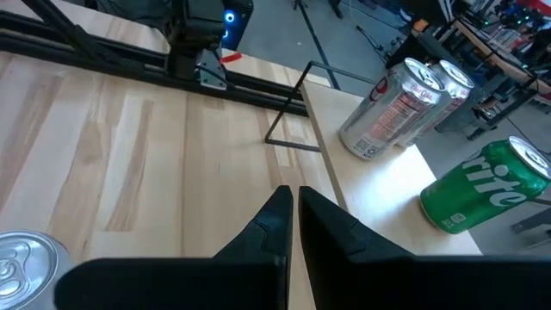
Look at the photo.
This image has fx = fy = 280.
1. Would tapping the lid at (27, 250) from the left move it closer to the middle of the image?
A. no
B. yes
B
2. If this photo were printed across a two-page spread, which page would the lid be on, right or left?
A. right
B. left
B
